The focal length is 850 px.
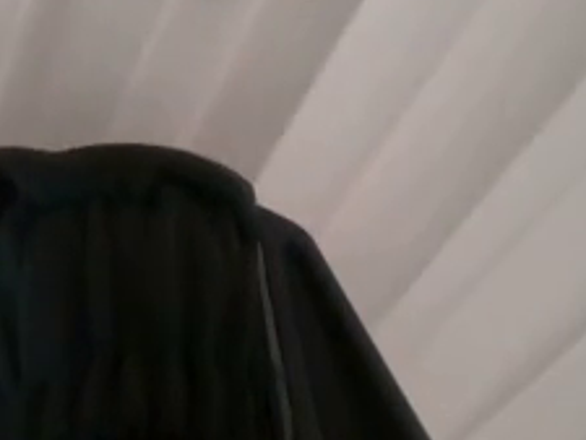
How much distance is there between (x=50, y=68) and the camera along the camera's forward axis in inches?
32.08

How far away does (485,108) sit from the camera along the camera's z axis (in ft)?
2.598

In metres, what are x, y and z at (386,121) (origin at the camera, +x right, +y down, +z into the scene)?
(0.081, -0.089, 0.804)

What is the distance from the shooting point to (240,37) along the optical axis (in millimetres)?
778

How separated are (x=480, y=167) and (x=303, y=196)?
0.166 meters

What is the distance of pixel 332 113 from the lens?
802 mm

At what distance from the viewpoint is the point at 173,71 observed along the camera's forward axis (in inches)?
31.37

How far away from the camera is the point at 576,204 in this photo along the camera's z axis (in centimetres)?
84.7

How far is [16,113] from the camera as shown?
2.800ft

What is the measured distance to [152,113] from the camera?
82.4cm

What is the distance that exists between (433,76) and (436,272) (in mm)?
219

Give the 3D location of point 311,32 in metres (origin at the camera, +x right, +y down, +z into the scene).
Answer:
(0.012, -0.162, 0.762)

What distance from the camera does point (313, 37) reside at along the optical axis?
0.764 m

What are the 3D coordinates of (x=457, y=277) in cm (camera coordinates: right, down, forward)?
(16.3, 6.0, 90.6)
